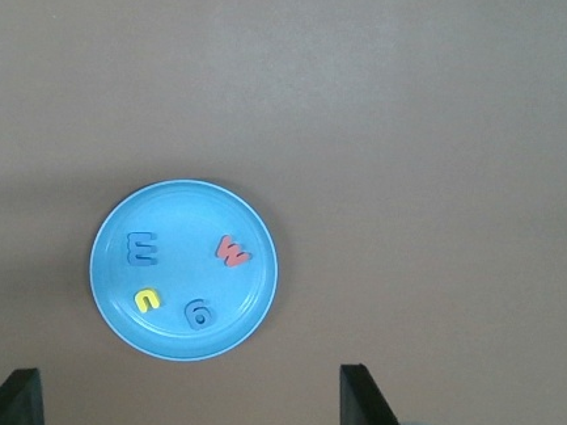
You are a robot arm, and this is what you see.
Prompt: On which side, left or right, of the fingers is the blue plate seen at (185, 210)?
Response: left

